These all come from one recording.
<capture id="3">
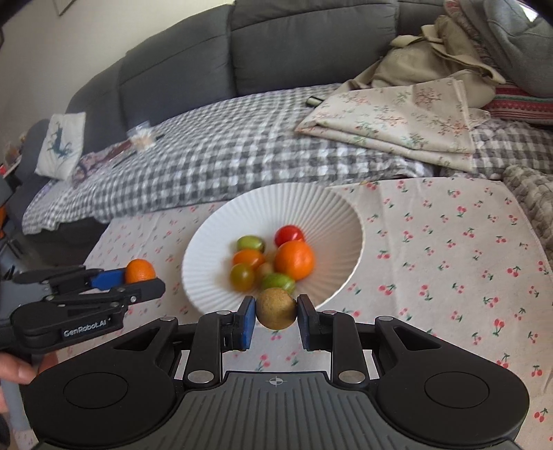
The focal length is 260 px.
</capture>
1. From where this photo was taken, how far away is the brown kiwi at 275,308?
about 13 centimetres
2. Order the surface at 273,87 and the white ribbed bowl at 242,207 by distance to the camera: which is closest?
the white ribbed bowl at 242,207
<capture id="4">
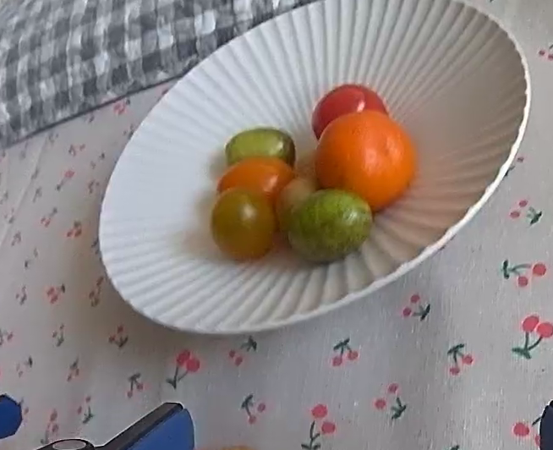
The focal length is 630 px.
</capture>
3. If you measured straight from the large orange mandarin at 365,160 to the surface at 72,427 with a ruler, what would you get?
about 19 centimetres
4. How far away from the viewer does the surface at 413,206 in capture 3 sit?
about 30 centimetres
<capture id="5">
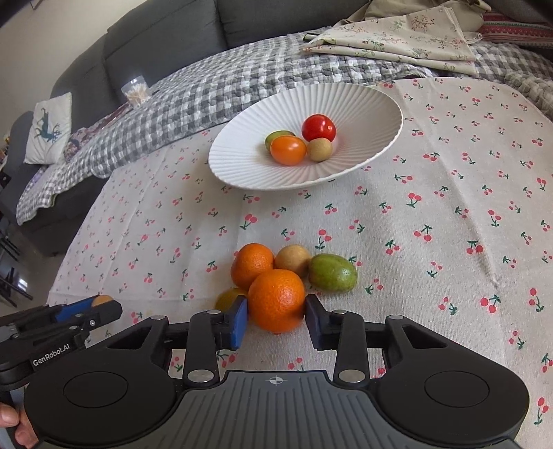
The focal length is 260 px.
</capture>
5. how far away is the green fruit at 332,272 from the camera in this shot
about 16 centimetres
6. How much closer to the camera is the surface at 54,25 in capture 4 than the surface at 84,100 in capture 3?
44 centimetres
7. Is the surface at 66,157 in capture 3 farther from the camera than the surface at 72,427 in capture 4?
yes
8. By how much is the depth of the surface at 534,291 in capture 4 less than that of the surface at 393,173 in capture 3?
10 centimetres
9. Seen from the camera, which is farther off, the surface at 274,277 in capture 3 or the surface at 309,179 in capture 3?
the surface at 309,179 in capture 3
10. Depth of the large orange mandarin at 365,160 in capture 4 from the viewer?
about 24 centimetres
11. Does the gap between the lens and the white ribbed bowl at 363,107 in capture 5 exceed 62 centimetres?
no
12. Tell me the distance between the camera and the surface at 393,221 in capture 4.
about 25 centimetres
